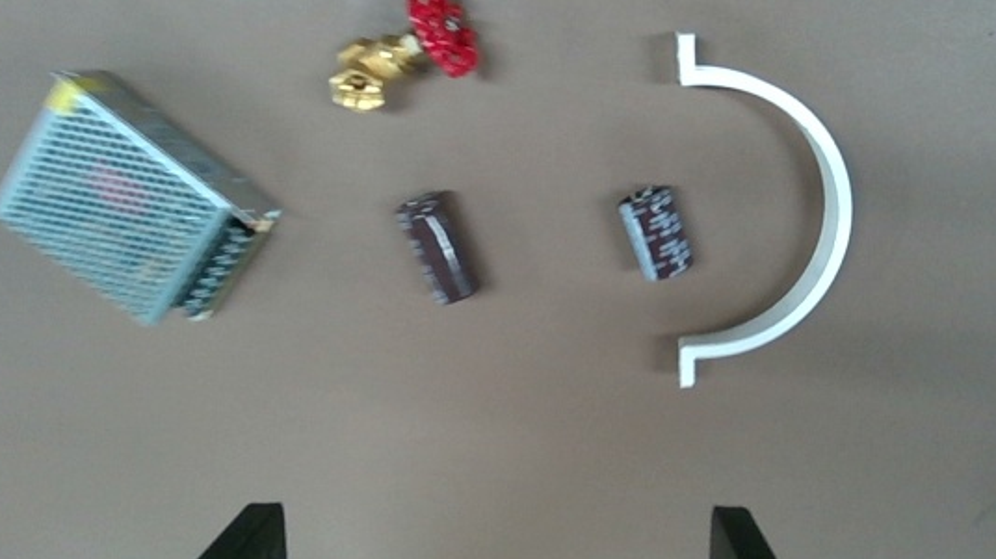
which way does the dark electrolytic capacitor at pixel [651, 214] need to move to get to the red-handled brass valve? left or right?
left
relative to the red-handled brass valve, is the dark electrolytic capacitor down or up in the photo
down
